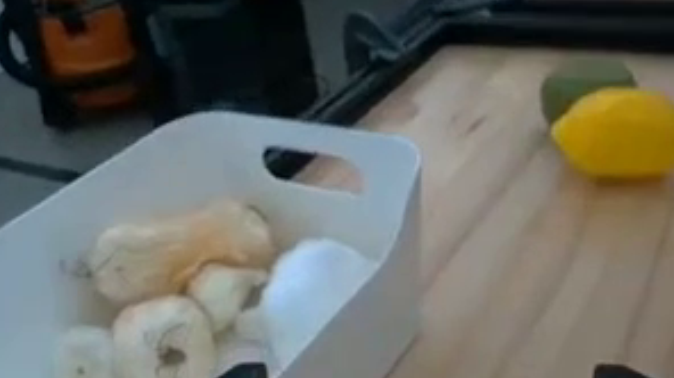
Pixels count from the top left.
(1) Distance of the white tray at <324, 347> relative to the spot at pixel <149, 21>? Answer in a sentence.
Solution: The actual distance between the spot at pixel <149, 21> and the white tray at <324, 347> is close to 231.7cm.
(2) How much further away from here is the spot at pixel <149, 21> than the white tray at <324, 347>? Answer in a sentence.
Solution: Measured from the camera, the spot at pixel <149, 21> sits behind the white tray at <324, 347> by 216.9cm.
(3) Tell me if the spot at pixel <495, 233> is nearer to the camera than 20cm. True or false?
Solution: false
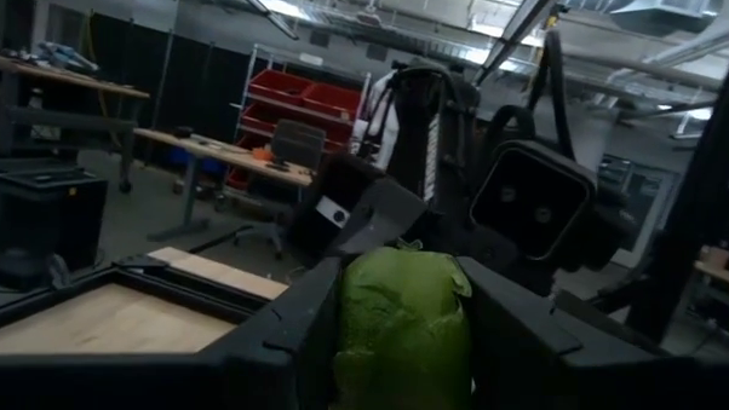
(4) Distance of the long workbench at <221, 150> relative to the spot at pixel <42, 231>? Answer in a sentence.
Solution: The actual distance between the spot at pixel <42, 231> and the long workbench at <221, 150> is close to 127.2cm.
(5) How much further away from here is the spot at pixel <33, 130> than the spot at pixel <491, 290>? Answer in a sentence.
Solution: Measured from the camera, the spot at pixel <33, 130> sits behind the spot at pixel <491, 290> by 313.2cm.
(6) Tell me if the long workbench at <221, 150> is nearer to the camera than 520cm. True or false?
Solution: true
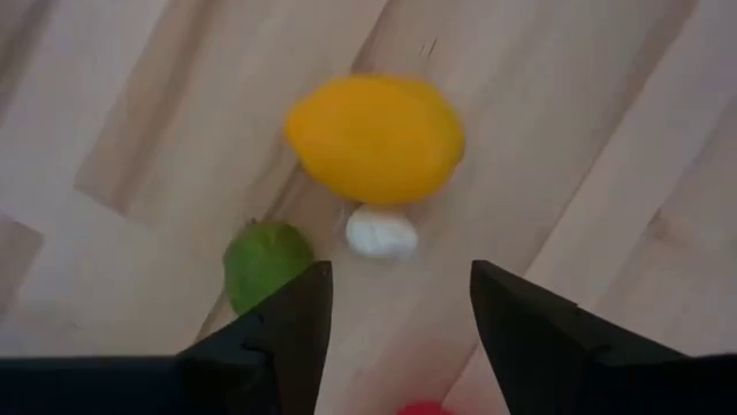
(7) Distance of the yellow-orange fruit at <374, 137> relative to the green fruit at <267, 264>? Answer in a sentence.
Solution: The actual distance between the green fruit at <267, 264> and the yellow-orange fruit at <374, 137> is close to 7.3cm.
(8) How much further away from here is the spot at pixel <75, 19> than the spot at pixel <629, 334>? Answer in a sentence.
Solution: Measured from the camera, the spot at pixel <75, 19> sits behind the spot at pixel <629, 334> by 11.7cm.
(9) Tell me if the yellow-orange fruit at <374, 137> is nearer to the camera than 26cm. True or false?
Solution: true
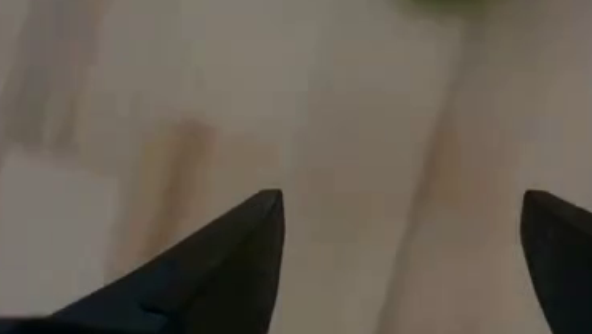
(10) Distance of the spot at pixel <270, 226> relative to the spot at pixel <109, 64>? Answer in a sentence.
Solution: The actual distance between the spot at pixel <109, 64> and the spot at pixel <270, 226> is close to 10.7cm.
(11) How much further away from here is the spot at pixel <402, 21> than the spot at pixel <270, 226>? Answer in a sentence.
Solution: Measured from the camera, the spot at pixel <402, 21> sits behind the spot at pixel <270, 226> by 7.0cm.
(12) Tell me if the spot at pixel <399, 293> is nearer to the camera than 7cm. True or false?
Solution: false
